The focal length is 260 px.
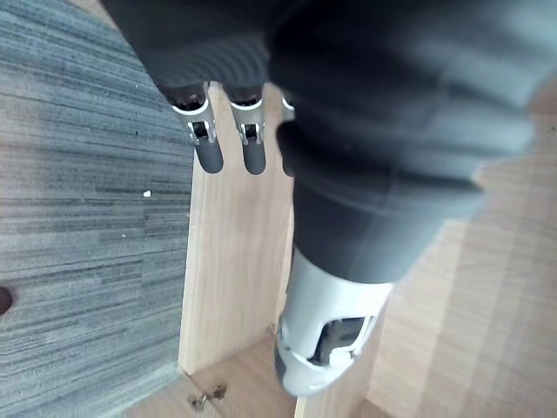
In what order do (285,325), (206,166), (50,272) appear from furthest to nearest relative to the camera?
1. (50,272)
2. (206,166)
3. (285,325)

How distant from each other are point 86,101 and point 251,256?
560mm

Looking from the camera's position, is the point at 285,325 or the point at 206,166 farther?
the point at 206,166

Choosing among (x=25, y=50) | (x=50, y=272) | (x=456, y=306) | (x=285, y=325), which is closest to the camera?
(x=285, y=325)

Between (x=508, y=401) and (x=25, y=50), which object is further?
(x=508, y=401)

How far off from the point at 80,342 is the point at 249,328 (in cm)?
47.2

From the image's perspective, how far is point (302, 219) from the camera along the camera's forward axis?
6.3cm

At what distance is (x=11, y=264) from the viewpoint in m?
0.484

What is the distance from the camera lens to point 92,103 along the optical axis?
1.733ft

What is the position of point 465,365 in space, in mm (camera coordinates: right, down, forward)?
(424, 351, 620)

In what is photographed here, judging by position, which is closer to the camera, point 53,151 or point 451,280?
point 53,151

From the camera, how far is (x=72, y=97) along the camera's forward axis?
0.504 metres

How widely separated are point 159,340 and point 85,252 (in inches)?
13.09

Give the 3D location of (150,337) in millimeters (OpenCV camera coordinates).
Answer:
(-371, 331, 723)

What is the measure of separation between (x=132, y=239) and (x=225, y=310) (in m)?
0.353

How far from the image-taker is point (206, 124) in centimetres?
12.8

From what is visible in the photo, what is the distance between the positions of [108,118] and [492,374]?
1.005 metres

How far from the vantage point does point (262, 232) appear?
853mm

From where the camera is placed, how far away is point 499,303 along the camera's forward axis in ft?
1.892

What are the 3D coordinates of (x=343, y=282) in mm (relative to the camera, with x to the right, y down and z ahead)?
(13, 15, 61)

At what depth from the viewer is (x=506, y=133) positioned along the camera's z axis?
0.043 metres

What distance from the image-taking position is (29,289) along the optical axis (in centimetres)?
51.1

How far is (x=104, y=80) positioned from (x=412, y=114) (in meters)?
0.682
